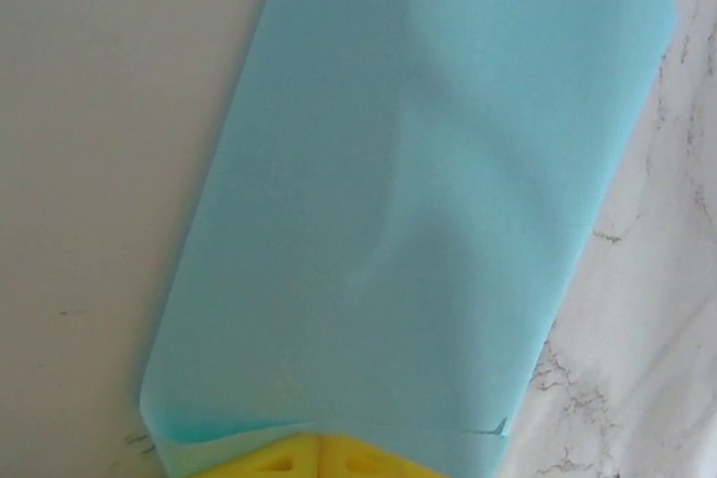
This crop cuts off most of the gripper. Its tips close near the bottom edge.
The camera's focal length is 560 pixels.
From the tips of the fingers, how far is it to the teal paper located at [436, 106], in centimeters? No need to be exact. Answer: 6
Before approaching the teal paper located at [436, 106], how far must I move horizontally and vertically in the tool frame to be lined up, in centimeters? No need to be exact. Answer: right 2 and up 5
